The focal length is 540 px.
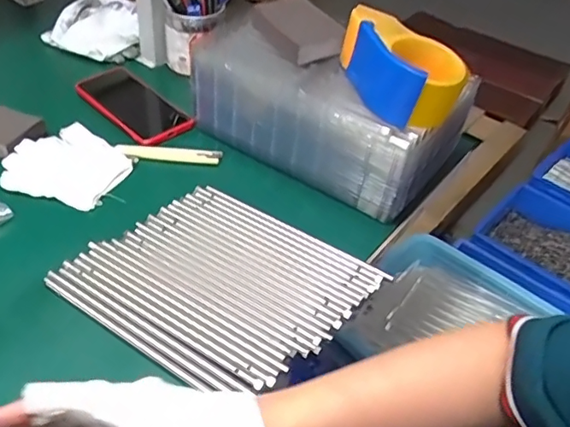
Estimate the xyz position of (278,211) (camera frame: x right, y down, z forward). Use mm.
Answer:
(-9, -2, 648)

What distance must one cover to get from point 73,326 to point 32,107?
2.037 feet

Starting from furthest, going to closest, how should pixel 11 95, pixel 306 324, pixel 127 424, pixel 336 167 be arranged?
pixel 11 95 > pixel 336 167 > pixel 306 324 > pixel 127 424

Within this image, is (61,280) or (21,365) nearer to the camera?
(21,365)

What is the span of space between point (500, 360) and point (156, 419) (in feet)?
0.72

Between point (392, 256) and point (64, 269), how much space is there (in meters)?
0.61

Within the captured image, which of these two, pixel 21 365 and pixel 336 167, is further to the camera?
pixel 336 167

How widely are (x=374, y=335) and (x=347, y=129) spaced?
41.3cm

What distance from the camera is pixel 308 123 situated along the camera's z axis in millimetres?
558

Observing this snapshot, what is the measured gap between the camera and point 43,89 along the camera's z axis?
927mm

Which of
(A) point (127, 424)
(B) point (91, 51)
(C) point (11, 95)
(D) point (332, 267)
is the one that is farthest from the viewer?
(C) point (11, 95)

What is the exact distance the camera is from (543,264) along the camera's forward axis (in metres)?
1.38

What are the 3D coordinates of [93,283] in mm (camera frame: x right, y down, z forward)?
(-174, 63, 479)

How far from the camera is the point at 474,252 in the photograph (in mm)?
1335

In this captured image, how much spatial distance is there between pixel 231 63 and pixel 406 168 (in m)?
0.22

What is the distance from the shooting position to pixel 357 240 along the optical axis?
1.998 feet

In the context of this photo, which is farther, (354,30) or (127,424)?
(354,30)

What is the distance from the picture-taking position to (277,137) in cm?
59.7

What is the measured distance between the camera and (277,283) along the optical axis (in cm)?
50.1

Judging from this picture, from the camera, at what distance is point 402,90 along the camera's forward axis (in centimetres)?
53.4

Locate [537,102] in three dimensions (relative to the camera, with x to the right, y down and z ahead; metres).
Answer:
(0.950, -0.416, 2.145)

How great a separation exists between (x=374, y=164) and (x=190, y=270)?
0.21 metres

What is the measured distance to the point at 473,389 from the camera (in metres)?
0.35
